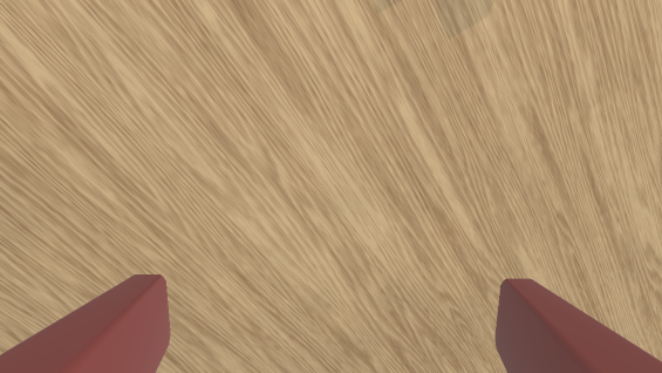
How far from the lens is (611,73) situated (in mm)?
370

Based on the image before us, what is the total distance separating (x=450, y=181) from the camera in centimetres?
37.5

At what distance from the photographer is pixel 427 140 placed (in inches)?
13.93

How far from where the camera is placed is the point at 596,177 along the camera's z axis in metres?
0.414

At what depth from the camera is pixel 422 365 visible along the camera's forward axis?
46.0 cm

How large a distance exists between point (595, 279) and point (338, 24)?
0.348 metres

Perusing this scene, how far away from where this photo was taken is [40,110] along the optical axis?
0.280m

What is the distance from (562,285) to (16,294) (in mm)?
431

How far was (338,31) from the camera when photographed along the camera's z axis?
0.995 ft

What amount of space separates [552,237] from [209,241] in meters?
0.283

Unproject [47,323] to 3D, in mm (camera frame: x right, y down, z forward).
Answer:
(-186, 89, 339)

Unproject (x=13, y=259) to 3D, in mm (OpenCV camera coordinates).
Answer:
(-192, 44, 314)

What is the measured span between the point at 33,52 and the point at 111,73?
3.8 cm

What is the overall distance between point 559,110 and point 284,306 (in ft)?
0.821

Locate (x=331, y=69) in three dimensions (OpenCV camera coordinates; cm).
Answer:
(0.0, -7.1, 31.3)

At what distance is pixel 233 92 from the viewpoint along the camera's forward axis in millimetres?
303

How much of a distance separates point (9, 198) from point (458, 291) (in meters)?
0.330

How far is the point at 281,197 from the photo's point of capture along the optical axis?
344mm
